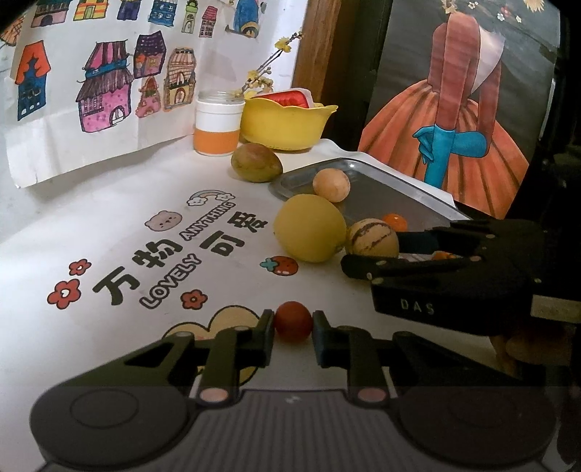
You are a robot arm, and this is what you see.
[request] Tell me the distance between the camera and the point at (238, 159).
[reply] Roughly 12.9 inches.
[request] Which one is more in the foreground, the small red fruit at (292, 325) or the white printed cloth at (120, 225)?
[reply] That's the small red fruit.
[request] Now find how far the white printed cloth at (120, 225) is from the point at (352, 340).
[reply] Approximately 9.6 inches.
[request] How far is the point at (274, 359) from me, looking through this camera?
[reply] Roughly 6.0 inches.
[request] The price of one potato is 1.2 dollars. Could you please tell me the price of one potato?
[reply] One potato costs 1.2 dollars.
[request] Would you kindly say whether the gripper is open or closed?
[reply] The gripper is closed around a small round red object.
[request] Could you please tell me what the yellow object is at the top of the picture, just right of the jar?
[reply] A yellow bowl.
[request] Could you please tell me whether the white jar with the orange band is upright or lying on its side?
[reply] It is upright.
